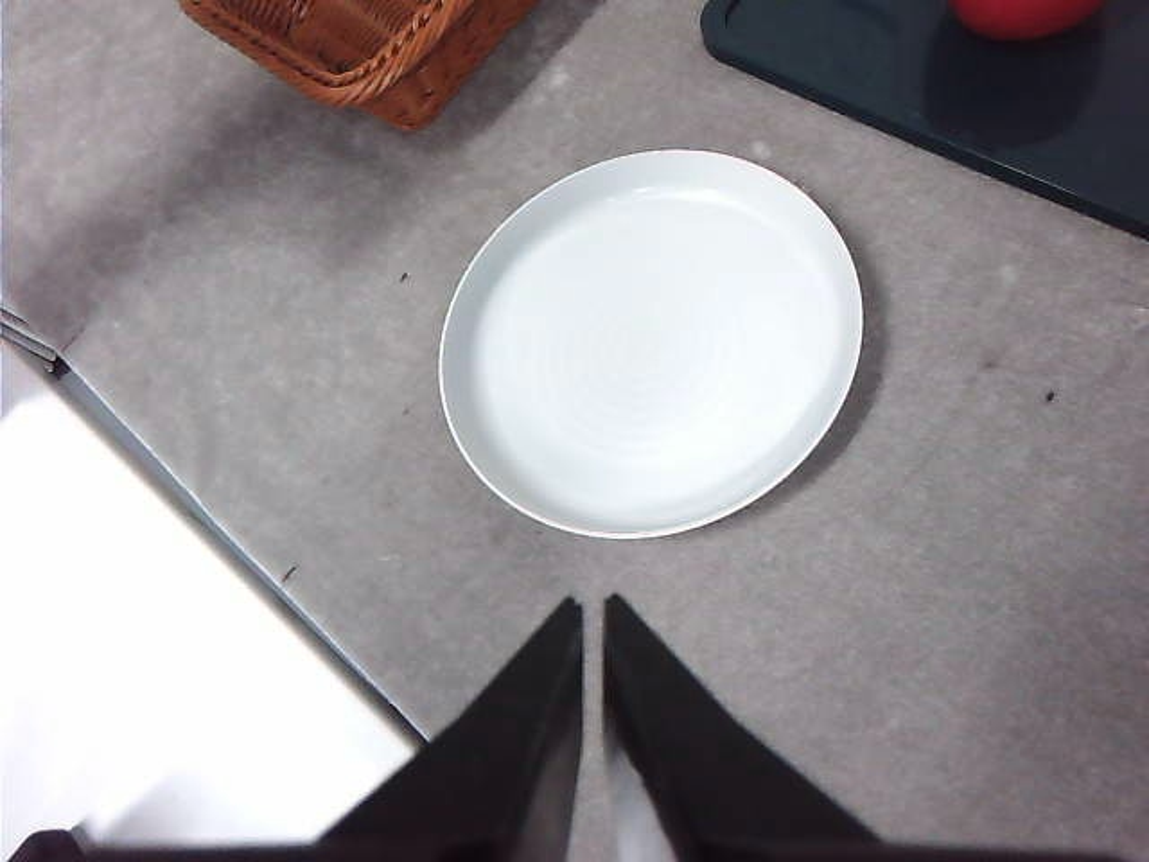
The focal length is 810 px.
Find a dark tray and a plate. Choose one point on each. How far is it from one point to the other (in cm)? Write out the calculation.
Dark tray: at (898, 81), depth ≈ 37.4 cm
Plate: at (650, 342), depth ≈ 36.3 cm
Difference across the image ≈ 16.6 cm
Depth difference = 37.4 − 36.3 = 1.1 cm
Distance = √(difference across the image² + depth difference²) = √(16.6² + 1.1²) = 16.6 cm
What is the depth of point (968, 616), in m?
0.291
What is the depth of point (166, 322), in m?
0.459
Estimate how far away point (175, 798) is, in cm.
35.2
